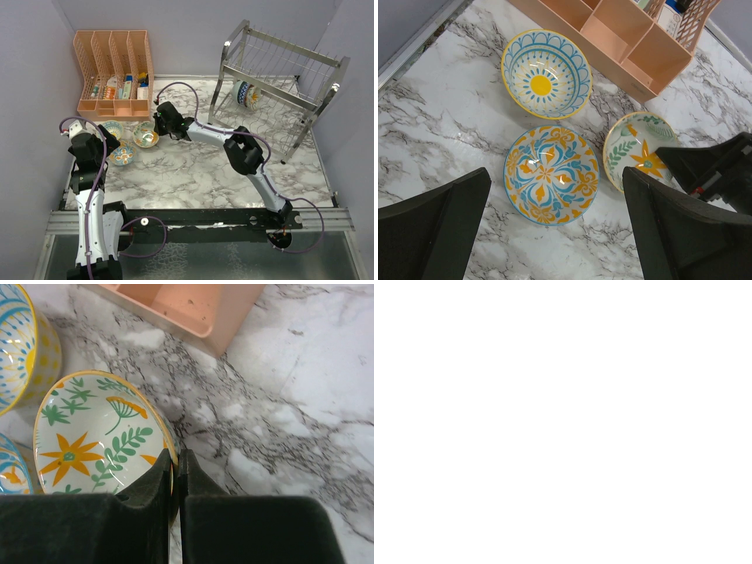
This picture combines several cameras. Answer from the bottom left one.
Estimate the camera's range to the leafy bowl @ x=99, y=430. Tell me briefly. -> 7.3 inches, roughly.
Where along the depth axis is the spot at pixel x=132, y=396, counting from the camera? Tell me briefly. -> 6.4 inches from the camera.
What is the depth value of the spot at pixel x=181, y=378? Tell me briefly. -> The depth is 7.6 inches.
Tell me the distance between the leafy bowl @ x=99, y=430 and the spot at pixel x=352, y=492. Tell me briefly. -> It's about 7.4 inches.
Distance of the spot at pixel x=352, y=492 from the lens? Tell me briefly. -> It's roughly 5.9 inches from the lens.
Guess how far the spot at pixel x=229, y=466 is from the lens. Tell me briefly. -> Estimated at 7.0 inches.
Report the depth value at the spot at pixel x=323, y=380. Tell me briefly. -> Around 6.2 inches.
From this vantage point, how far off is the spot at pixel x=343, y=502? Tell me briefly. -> Maybe 5.9 inches.
